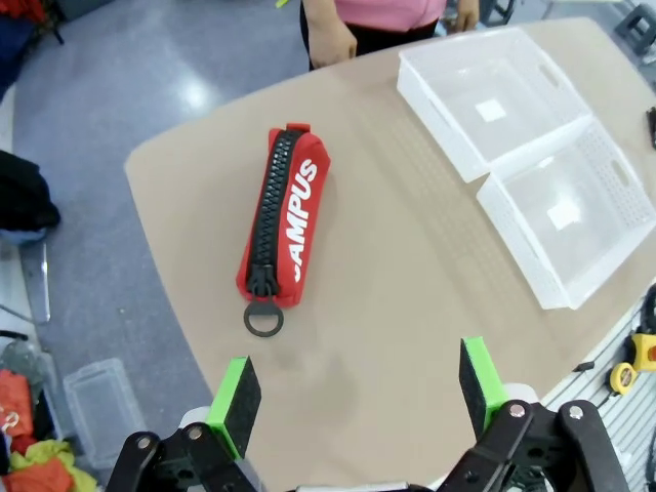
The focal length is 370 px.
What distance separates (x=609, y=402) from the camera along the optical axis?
1.835 feet

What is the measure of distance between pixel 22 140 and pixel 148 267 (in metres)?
1.230

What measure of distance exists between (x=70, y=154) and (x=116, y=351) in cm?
101.5

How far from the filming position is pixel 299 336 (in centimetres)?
43.7

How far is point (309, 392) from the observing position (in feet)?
1.371

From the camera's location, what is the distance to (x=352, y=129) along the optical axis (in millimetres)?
524

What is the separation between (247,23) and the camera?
5.831 feet

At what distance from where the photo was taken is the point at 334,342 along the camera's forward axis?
17.23 inches

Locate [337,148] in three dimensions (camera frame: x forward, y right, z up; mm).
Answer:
(513, 11, 147)

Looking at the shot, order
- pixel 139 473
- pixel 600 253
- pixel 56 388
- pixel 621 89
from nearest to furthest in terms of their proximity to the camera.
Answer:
pixel 139 473
pixel 600 253
pixel 621 89
pixel 56 388

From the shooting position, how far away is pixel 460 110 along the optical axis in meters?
0.548

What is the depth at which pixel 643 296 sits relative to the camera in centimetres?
63.8

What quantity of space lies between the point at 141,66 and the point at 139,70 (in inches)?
1.22

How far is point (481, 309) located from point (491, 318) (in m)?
0.020

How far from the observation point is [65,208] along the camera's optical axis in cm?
140.0

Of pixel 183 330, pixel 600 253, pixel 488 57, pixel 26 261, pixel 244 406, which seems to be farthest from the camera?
pixel 26 261

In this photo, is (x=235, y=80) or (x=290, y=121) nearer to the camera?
(x=290, y=121)

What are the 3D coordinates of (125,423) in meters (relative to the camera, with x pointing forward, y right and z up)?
(1.149, -0.771, -0.648)

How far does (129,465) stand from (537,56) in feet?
2.447

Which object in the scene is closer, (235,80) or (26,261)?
(26,261)

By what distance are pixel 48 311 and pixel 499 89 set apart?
1728 millimetres

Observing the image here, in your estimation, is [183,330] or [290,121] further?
[290,121]

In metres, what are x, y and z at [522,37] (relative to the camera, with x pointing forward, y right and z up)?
(0.535, 0.351, 0.392)
